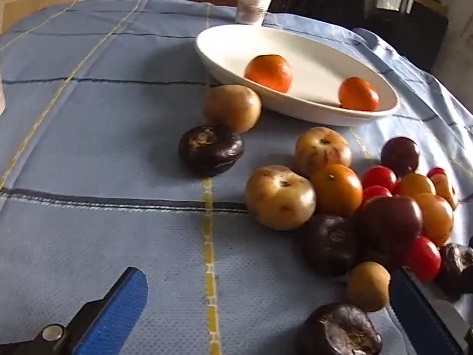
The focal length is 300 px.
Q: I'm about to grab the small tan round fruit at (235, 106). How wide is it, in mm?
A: 45 mm
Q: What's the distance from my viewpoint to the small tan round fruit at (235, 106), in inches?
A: 8.6 in
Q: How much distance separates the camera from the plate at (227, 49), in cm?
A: 35.8 cm
